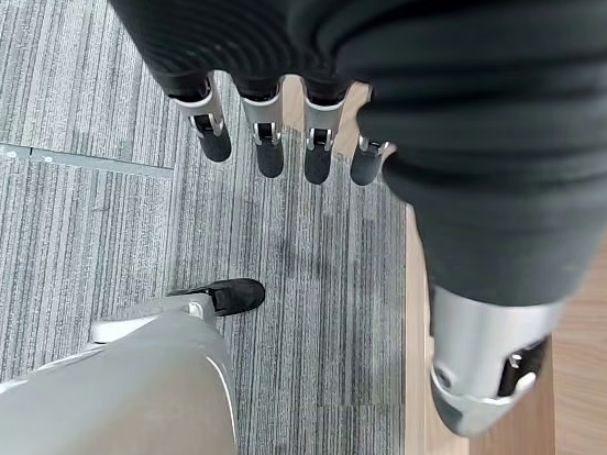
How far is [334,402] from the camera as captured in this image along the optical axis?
0.659 metres

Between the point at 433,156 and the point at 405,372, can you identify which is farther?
the point at 405,372

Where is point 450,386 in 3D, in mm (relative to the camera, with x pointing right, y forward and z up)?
(36, 83, -39)

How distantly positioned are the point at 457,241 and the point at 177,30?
0.243 ft

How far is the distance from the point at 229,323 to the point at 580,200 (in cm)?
62.7

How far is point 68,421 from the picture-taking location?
0.103 m

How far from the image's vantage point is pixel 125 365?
0.514ft

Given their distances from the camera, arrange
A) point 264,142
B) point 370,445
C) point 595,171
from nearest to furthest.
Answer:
point 595,171 < point 264,142 < point 370,445

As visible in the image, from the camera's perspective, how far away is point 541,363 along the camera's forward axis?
7.7 centimetres

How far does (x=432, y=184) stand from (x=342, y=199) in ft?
2.261

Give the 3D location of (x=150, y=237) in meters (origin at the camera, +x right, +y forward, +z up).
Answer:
(-0.277, 0.612, -0.019)

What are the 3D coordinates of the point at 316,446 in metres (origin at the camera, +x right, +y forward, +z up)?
(0.024, 0.631, -0.421)

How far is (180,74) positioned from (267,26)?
40 mm

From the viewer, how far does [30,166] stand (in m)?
0.576

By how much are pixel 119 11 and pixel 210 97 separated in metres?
0.060

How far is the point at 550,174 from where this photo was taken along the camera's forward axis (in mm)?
53

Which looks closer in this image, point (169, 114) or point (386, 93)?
point (386, 93)

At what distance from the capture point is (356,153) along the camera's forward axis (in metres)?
0.173

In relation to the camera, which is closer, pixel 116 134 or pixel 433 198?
pixel 433 198

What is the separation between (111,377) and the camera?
14.0 cm

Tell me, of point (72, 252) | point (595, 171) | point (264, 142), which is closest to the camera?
point (595, 171)

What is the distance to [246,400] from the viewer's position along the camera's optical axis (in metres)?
0.608
